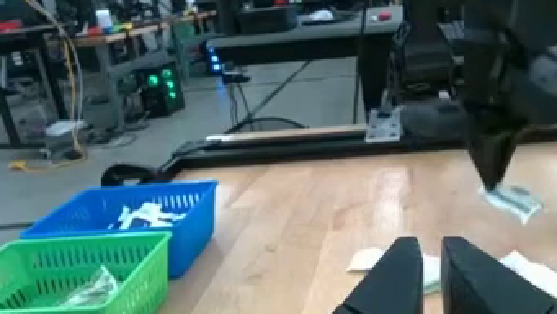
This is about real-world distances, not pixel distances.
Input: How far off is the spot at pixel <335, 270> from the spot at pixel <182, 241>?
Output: They're about 14.2 centimeters apart.
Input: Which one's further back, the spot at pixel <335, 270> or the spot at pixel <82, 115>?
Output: The spot at pixel <82, 115> is more distant.
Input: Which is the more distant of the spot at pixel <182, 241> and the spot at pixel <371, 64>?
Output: I think the spot at pixel <371, 64>.
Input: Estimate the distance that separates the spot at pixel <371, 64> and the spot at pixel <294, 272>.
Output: Roughly 63.5 centimeters in a straight line.
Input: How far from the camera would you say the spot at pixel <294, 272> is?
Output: I'd say 48.0 centimeters.
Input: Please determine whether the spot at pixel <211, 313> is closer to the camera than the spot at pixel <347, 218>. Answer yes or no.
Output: yes
